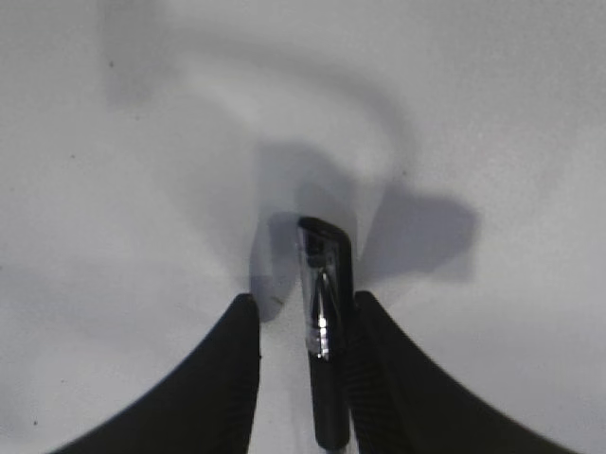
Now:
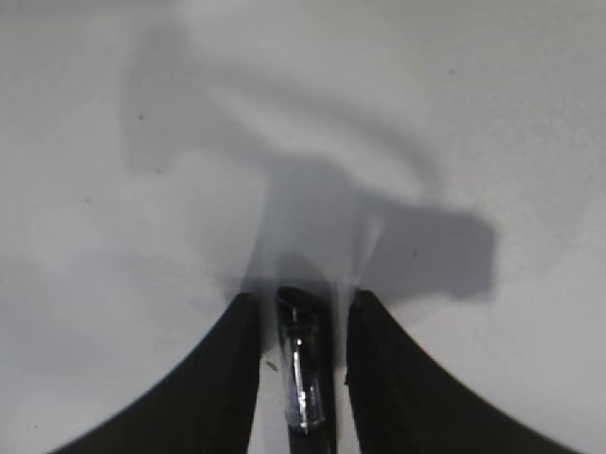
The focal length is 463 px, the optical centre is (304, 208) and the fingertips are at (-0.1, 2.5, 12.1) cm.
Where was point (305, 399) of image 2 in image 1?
[325, 326]
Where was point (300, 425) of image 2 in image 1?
[321, 351]
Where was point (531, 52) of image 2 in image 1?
out of view
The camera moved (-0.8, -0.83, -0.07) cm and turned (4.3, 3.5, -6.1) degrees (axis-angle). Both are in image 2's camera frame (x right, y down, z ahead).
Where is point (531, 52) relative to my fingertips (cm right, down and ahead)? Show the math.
Same point in image 1: out of view, so can't triangulate
Estimated depth ≈ 10.4 cm
Right of the camera = (x − centre x) × depth ÷ focal length = (531 − 304) × 10.4 ÷ 463 = 5.1 cm
Down from the camera = (y − centre y) × depth ÷ focal length = (52 − 208) × 10.4 ÷ 463 = -3.5 cm
From the fingertips = (right, down, depth) − fingertips = (5.1, -3.5, 10.4) − (-0.1, 2.5, 12.1) = (5.2, -6.0, -1.7) cm
Between the fingers? no
